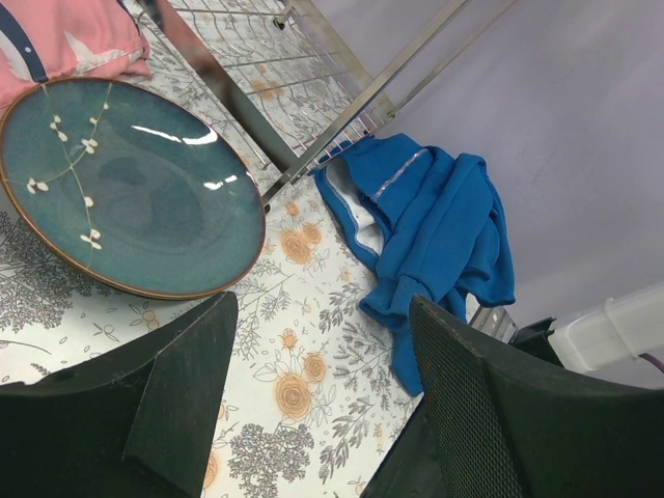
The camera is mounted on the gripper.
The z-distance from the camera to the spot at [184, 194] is 37.4 centimeters.
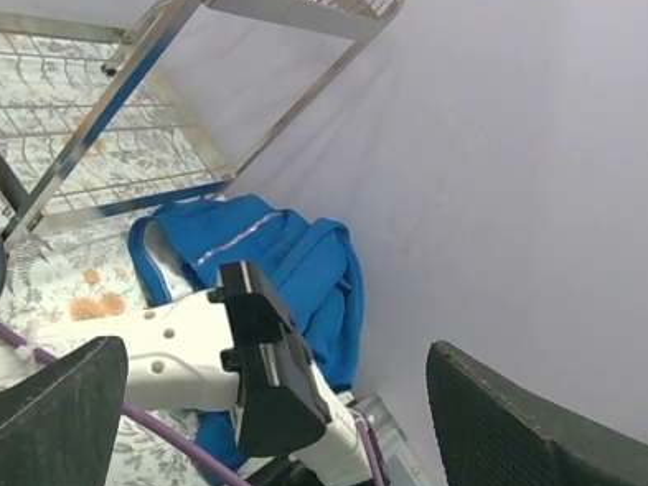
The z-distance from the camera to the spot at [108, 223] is 78.4 centimeters.
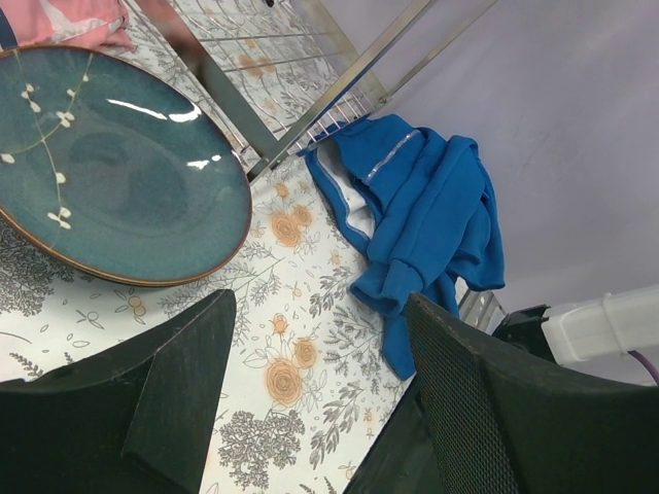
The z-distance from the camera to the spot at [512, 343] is 47.7 centimeters.
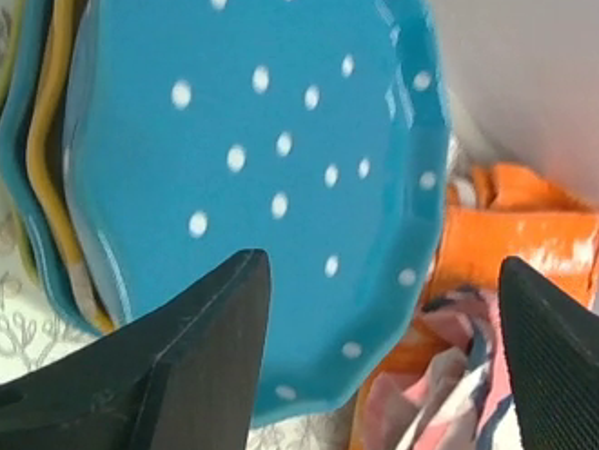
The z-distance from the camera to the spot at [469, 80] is 42.8 centimeters.
